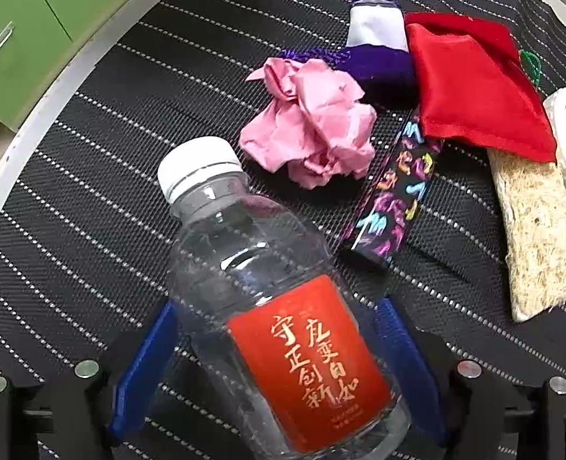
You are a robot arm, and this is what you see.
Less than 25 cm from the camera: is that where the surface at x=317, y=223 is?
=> yes
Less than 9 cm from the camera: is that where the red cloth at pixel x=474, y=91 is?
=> no
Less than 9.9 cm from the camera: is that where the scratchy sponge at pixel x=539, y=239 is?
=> no
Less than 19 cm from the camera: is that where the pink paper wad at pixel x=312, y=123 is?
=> yes
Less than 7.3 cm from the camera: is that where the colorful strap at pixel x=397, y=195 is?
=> no
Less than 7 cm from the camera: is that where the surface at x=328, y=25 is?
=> no
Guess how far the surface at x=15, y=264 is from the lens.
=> 14.1 cm
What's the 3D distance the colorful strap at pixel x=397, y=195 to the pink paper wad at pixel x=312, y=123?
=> 4.6 cm
